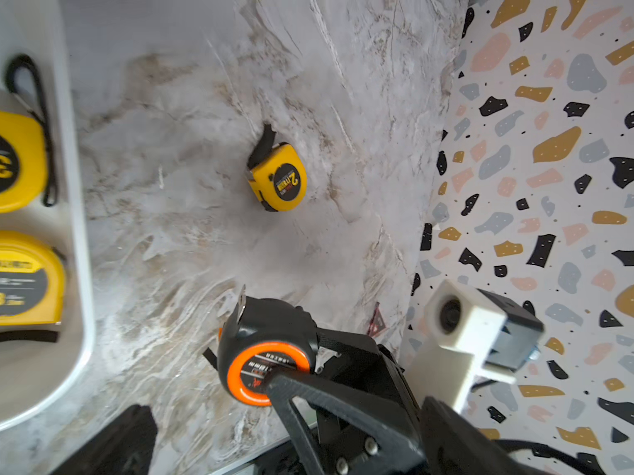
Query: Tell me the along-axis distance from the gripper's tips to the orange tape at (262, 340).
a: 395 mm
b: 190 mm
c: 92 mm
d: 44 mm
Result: d
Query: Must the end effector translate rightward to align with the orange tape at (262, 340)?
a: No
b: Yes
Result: a
